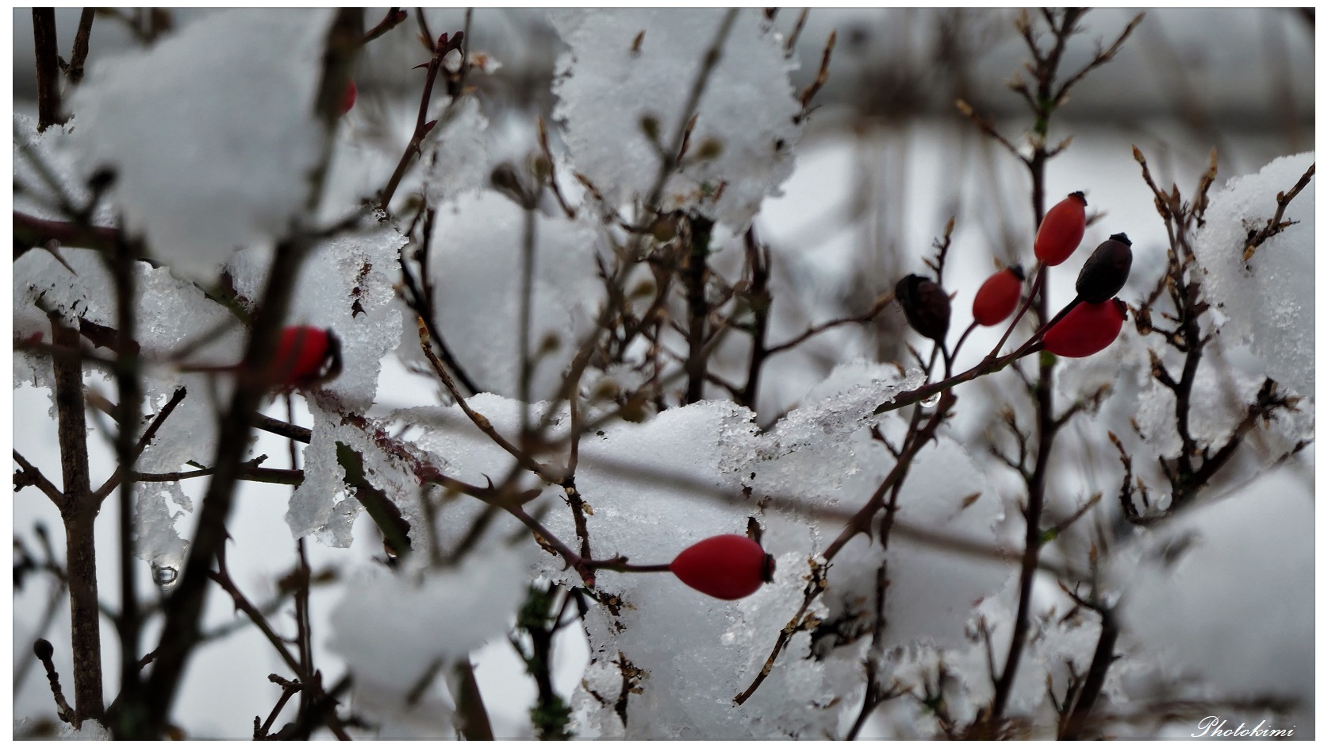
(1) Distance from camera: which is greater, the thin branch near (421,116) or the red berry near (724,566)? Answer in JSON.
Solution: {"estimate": "thin branch"}
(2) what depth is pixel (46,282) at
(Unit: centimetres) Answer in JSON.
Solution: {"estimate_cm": 27.1}
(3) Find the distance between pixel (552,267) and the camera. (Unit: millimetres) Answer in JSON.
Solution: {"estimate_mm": 395}
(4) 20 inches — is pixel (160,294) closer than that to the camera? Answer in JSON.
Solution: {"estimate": true}
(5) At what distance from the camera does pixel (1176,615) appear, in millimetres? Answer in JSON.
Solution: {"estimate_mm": 231}
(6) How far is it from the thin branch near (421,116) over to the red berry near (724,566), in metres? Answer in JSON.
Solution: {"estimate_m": 0.135}
